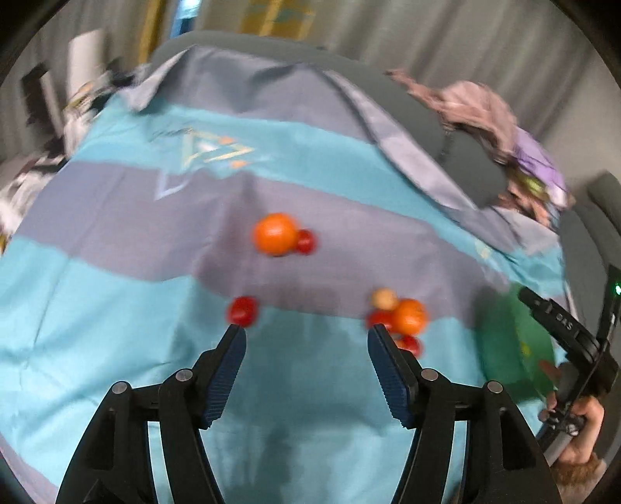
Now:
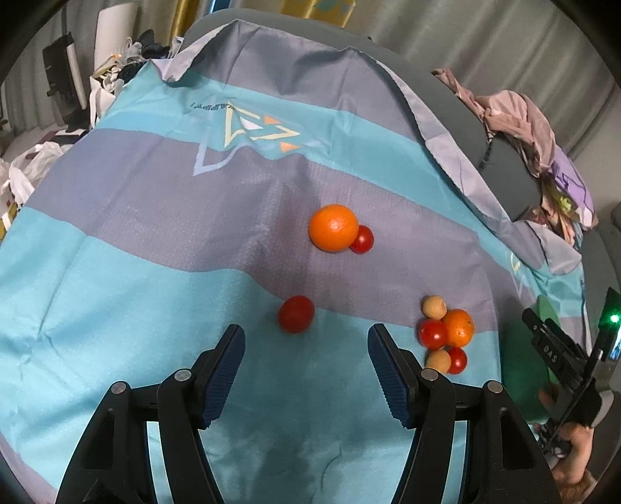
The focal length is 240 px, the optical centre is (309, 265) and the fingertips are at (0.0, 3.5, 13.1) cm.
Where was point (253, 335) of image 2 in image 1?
[206, 332]
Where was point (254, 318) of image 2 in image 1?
[206, 317]
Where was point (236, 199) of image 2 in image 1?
[191, 217]
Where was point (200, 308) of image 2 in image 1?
[162, 311]
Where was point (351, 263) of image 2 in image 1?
[297, 264]
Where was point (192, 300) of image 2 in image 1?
[156, 305]
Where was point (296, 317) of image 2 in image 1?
[242, 314]
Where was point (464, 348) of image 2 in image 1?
[417, 335]
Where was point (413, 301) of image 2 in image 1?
[363, 295]
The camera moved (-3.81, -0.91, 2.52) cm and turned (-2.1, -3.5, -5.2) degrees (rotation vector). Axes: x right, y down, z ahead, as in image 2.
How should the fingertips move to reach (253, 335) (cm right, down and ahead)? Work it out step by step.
In image 1: (206, 332)
Lens distortion: too large to triangulate
Depth by eye ~ 16.0 cm
Right of the camera ~ -3.9 cm
Down from the camera ~ 4.9 cm
From the fingertips = (right, down, depth) - fingertips = (-3.9, 4.9, 16.0) - (0.0, 3.5, 13.1) = (-3.9, 1.4, 2.9) cm
Between the fingers? no
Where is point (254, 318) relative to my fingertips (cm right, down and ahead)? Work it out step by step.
In image 1: (206, 317)
Lens distortion: too large to triangulate
Depth by eye ~ 16.3 cm
Right of the camera ~ -3.9 cm
Down from the camera ~ 3.7 cm
From the fingertips = (right, down, depth) - fingertips = (-3.9, 3.7, 16.3) - (0.0, 3.5, 13.1) = (-3.9, 0.2, 3.2) cm
Between the fingers? no
